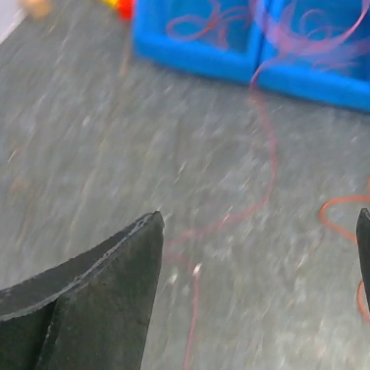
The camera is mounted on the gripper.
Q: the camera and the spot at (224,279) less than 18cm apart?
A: no
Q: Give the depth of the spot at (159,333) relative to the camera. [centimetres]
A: ~40.5cm
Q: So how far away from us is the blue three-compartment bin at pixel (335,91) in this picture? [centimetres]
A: ~48.9cm
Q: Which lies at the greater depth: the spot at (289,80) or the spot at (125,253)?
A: the spot at (289,80)
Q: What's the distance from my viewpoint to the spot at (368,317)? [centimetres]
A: ~39.7cm
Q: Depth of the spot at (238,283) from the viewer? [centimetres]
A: ~42.3cm
